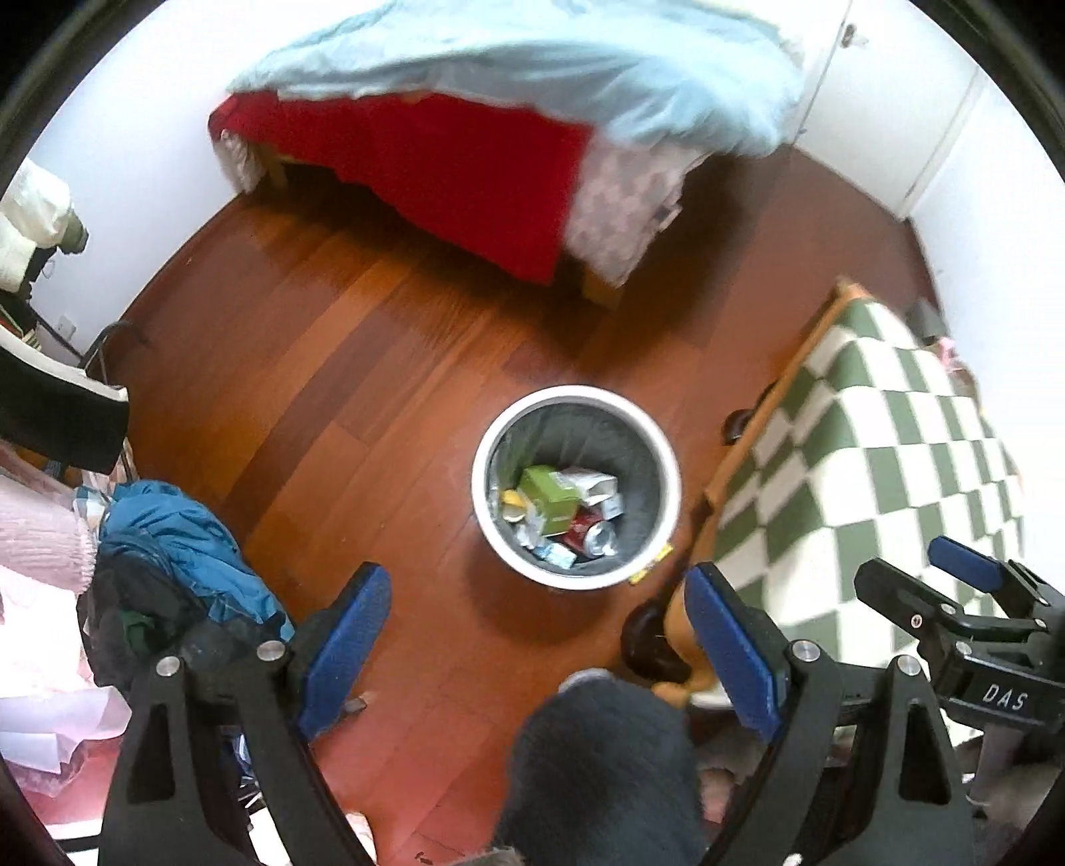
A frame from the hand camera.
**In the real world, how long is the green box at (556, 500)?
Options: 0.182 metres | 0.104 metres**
0.104 metres

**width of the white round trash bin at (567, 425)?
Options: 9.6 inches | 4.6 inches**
9.6 inches

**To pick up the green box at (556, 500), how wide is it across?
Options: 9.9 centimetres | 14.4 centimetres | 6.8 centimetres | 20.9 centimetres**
6.8 centimetres

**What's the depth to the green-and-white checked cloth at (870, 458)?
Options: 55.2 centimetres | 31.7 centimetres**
31.7 centimetres

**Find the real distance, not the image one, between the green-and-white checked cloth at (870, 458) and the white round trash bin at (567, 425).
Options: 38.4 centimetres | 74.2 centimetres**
38.4 centimetres

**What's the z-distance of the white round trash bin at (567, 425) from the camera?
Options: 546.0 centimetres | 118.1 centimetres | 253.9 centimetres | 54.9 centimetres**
54.9 centimetres

